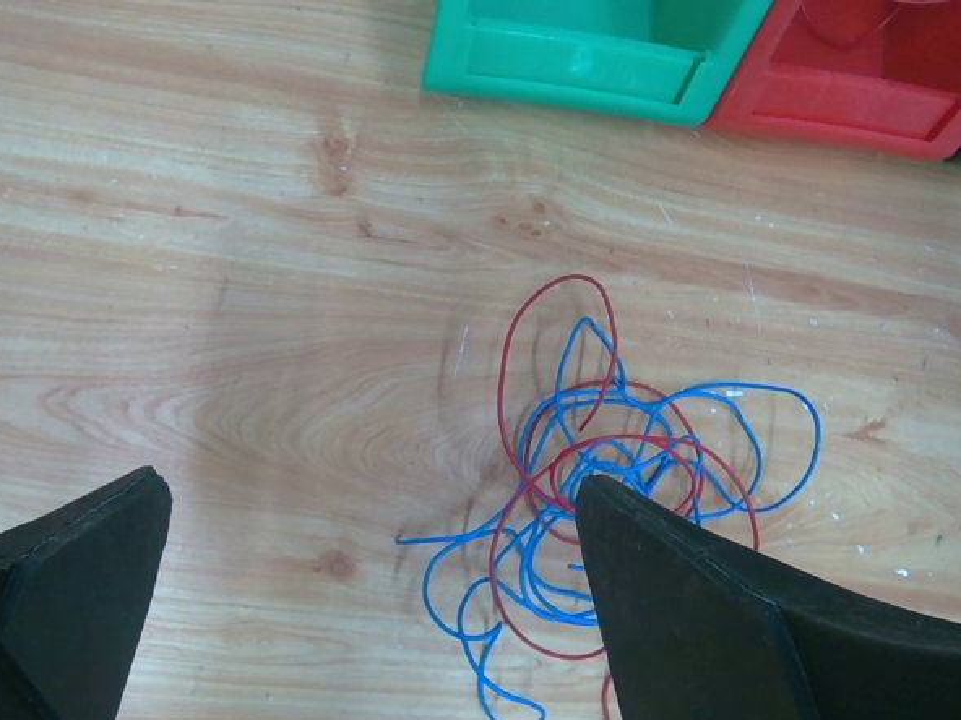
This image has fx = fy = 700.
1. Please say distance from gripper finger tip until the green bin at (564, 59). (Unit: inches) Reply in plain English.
8.0 in, roughly.
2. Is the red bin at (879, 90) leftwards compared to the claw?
no
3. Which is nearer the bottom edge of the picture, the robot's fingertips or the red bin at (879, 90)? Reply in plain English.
The robot's fingertips are nearer the bottom of the picture than the red bin at (879, 90).
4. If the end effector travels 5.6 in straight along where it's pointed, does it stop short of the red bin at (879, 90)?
yes
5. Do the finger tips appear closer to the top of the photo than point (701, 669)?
Yes.
